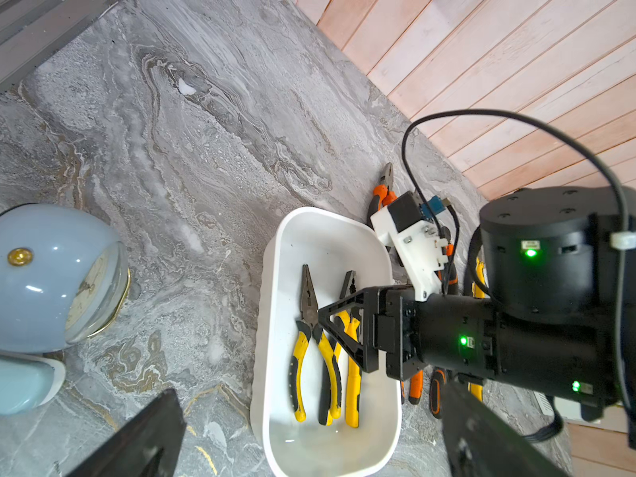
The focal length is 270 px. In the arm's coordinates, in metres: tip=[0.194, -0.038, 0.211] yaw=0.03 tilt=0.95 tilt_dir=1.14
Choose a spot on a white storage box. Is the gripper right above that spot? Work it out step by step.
White storage box: at (319, 239)
Where the gripper would land: (201, 365)
Offset right in the image ≈ 0.121 m
Offset up in the image ≈ 0.135 m
Image right, in the arm's axes = (cos(yaw), sin(yaw)) = (cos(0.03), sin(0.03)) = (1.000, 0.030)
Image up, in the arm's axes = (-sin(yaw), cos(yaw)) = (-0.030, 1.000)
Move = offset right * image right + offset up * image up = 0.121 * (1.000, 0.030) + 0.135 * (-0.030, 1.000) = (0.117, 0.139) m
Goal = tip + move = (0.194, -0.038) + (0.117, 0.139) = (0.311, 0.101) m
Distance to move = sqrt(0.117^2 + 0.139^2) = 0.182 m
Lined up (within 0.02 m)? 0.182 >= 0.02, so no
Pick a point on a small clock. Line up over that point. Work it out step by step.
Small clock: at (38, 284)
Where the gripper would land: (201, 365)
Offset right in the image ≈ -0.107 m
Offset up in the image ≈ 0.046 m
Image right, in the arm's axes = (cos(yaw), sin(yaw)) = (cos(0.03), sin(0.03)) = (1.000, 0.030)
Image up, in the arm's axes = (-sin(yaw), cos(yaw)) = (-0.030, 1.000)
Move = offset right * image right + offset up * image up = -0.107 * (1.000, 0.030) + 0.046 * (-0.030, 1.000) = (-0.108, 0.043) m
Goal = tip + move = (0.194, -0.038) + (-0.108, 0.043) = (0.086, 0.005) m
Distance to move = sqrt((-0.108)^2 + 0.043^2) = 0.116 m
Already lined up (within 0.02 m)? 0.116 >= 0.02, so no
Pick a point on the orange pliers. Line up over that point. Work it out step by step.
Orange pliers: at (380, 194)
Where the gripper would land: (201, 365)
Offset right in the image ≈ 0.242 m
Offset up in the image ≈ 0.232 m
Image right, in the arm's axes = (cos(yaw), sin(yaw)) = (cos(0.03), sin(0.03)) = (1.000, 0.030)
Image up, in the arm's axes = (-sin(yaw), cos(yaw)) = (-0.030, 1.000)
Move = offset right * image right + offset up * image up = 0.242 * (1.000, 0.030) + 0.232 * (-0.030, 1.000) = (0.235, 0.239) m
Goal = tip + move = (0.194, -0.038) + (0.235, 0.239) = (0.429, 0.201) m
Distance to move = sqrt(0.235^2 + 0.239^2) = 0.335 m
Already lined up (within 0.02 m)? 0.335 >= 0.02, so no
